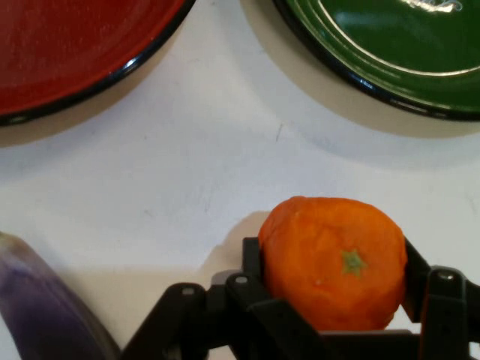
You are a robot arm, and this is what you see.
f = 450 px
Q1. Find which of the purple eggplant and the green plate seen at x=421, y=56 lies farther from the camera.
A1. The green plate

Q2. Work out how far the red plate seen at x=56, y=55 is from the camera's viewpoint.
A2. Around 9.5 inches

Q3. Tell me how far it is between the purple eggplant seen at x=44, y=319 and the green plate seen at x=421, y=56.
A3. Around 9.7 inches

